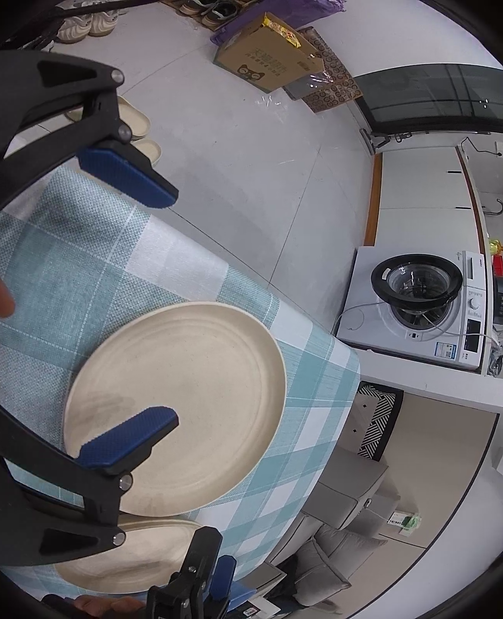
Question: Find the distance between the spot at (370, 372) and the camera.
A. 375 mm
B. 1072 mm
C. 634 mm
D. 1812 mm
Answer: B.

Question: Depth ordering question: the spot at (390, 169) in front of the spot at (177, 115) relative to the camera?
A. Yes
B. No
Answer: B.

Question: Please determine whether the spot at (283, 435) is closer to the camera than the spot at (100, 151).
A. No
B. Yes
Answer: A.

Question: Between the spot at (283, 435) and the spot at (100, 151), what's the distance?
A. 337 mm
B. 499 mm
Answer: A.

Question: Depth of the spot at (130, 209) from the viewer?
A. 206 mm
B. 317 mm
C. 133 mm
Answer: C.

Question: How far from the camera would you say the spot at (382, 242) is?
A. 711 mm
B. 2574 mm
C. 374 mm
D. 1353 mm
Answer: D.

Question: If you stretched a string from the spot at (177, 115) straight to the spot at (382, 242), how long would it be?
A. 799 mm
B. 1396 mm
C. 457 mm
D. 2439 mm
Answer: B.

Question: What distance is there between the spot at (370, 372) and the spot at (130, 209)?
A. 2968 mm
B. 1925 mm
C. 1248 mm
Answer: C.

